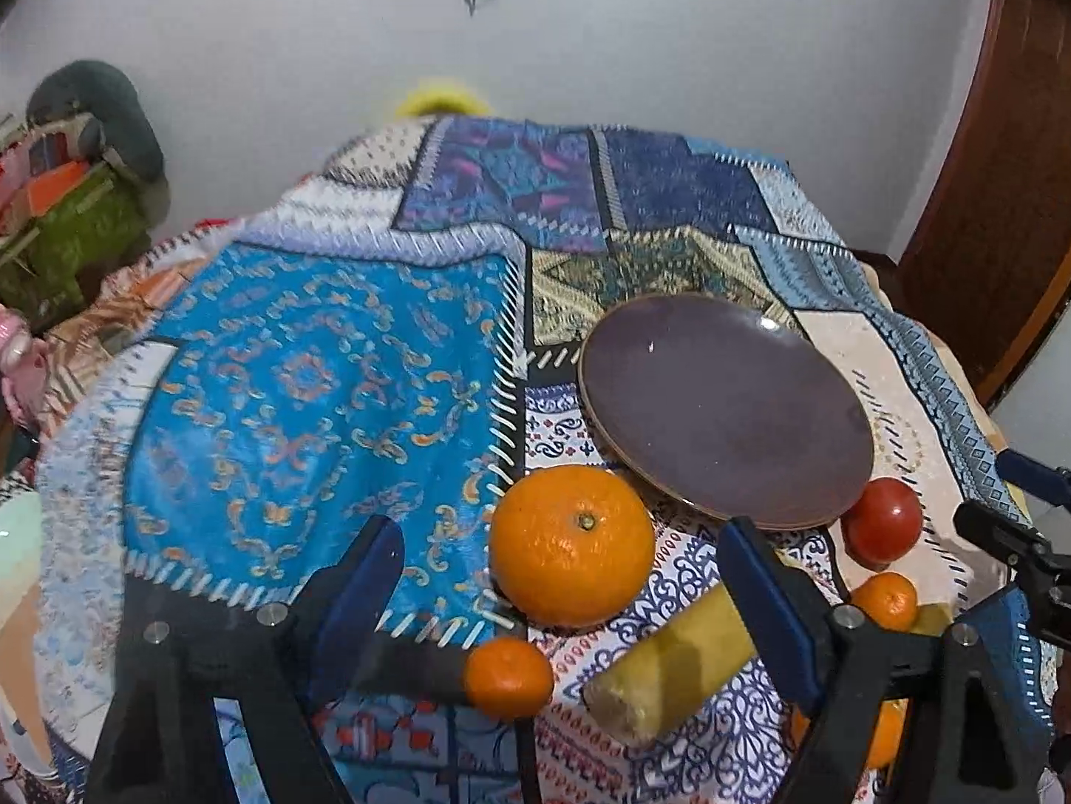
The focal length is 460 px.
If someone said the tomato seen at (882, 524) is to the right of the orange seen at (570, 531) in this photo, would they be right? Answer in JSON.
Answer:
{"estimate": "yes"}
From the camera's view, which side of the tomato seen at (882, 524) should you push, right or left, to slide it toward the orange seen at (570, 531)? Answer in JSON.
Answer:
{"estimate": "right"}
Which direction, left or right, would a camera pan that heads toward the dark brown plate seen at (714, 401)? Answer in JSON.
Answer:
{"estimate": "right"}
